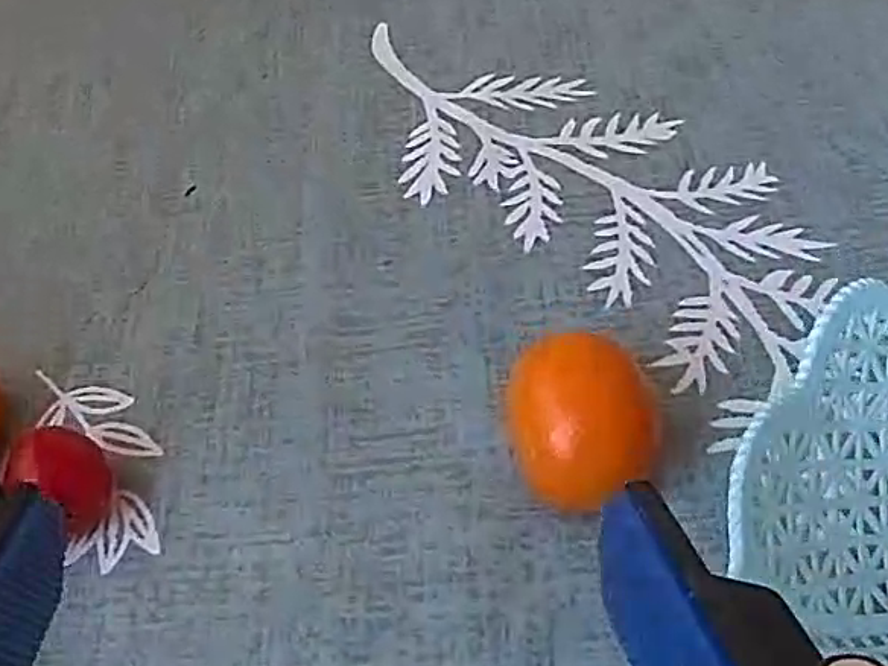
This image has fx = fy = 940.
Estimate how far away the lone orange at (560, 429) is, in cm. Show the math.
Actual size ≈ 3.5 cm
Edges: (514, 458), (647, 376)
Size in pixels = √((647 − 514)² + (458 − 376)²) = 156 px
Depth = focal length × actual size / size in pixels = 940 × 3.5 / 156 = 21.1 cm
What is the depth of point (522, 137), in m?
0.309
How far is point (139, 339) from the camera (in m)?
0.280
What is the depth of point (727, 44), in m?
0.326
